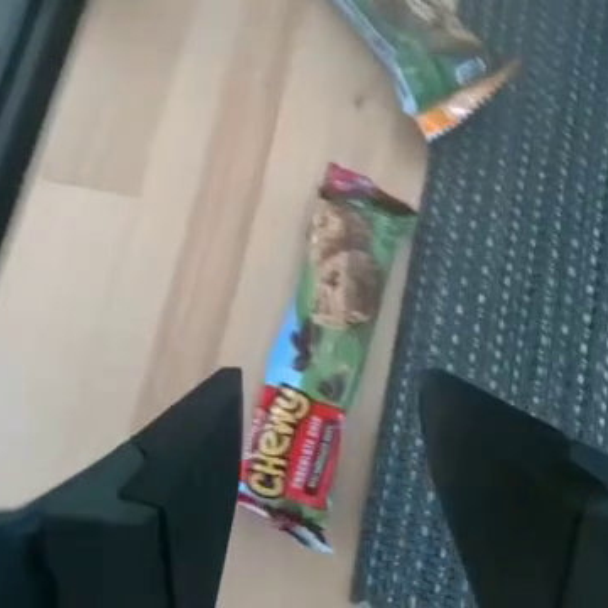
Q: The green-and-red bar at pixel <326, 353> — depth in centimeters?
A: 17.0 centimetres
